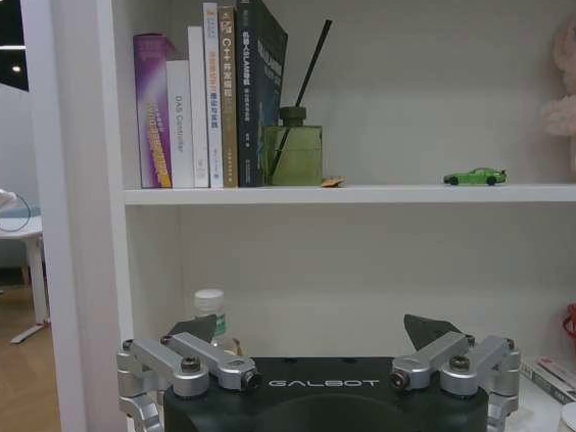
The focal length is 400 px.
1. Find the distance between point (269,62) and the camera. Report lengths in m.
0.627 m
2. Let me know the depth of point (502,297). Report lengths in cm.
75.1 cm
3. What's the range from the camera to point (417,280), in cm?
74.9 cm
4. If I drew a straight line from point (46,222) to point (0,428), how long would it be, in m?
1.654 m
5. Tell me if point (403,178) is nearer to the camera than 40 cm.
Nope
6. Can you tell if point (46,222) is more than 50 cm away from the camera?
Yep
